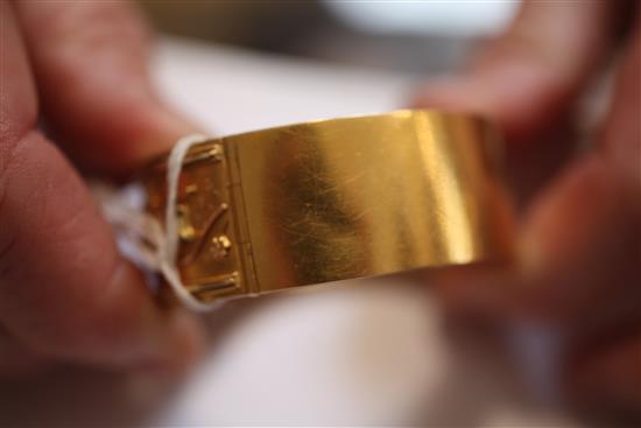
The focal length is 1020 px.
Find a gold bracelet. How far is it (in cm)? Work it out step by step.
Position in the image: (335, 202)
Endpoints: (149, 212), (499, 181)
Size in pixels = sqrt((499 - 149)^2 + (212 - 181)^2) = 351 px
Actual size ≈ 5.6 cm
Distance from the camera = focal length * actual size / size in pixels = 1020 * 5.6 / 351 = 16.3 cm
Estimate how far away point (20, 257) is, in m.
0.162
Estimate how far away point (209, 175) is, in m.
0.166
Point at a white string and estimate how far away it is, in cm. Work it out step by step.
Position in the image: (148, 230)
Endpoints: (174, 146), (188, 307)
Size in pixels = sqrt((188 - 174)^2 + (307 - 146)^2) = 162 px
Actual size ≈ 2.9 cm
Distance from the camera = focal length * actual size / size in pixels = 1020 * 2.9 / 162 = 18.3 cm
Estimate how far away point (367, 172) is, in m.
0.161
